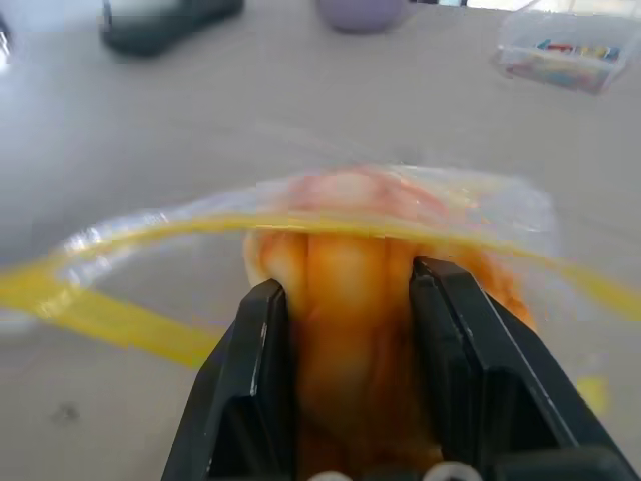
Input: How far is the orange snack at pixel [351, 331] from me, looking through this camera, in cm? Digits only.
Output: 7.4
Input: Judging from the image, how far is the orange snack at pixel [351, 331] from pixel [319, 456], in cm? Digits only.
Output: 2.4
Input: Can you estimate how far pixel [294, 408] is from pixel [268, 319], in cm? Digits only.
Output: 1.8
